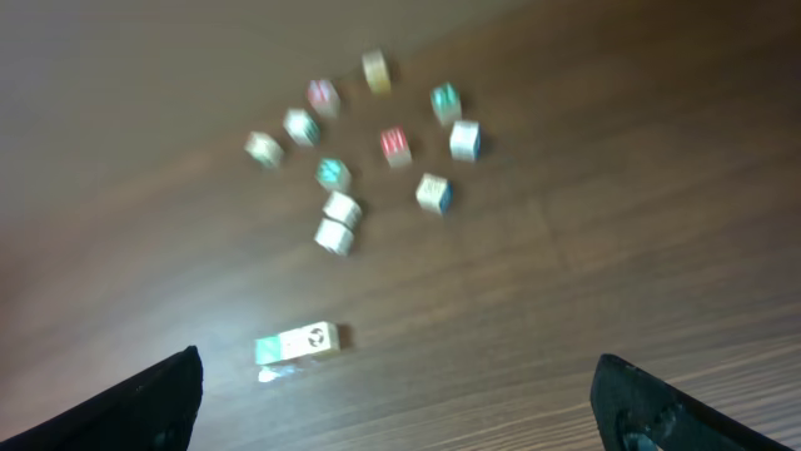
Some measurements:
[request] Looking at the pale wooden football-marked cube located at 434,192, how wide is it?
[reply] 1.6 inches
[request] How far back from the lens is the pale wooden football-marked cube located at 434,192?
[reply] 18.9 inches
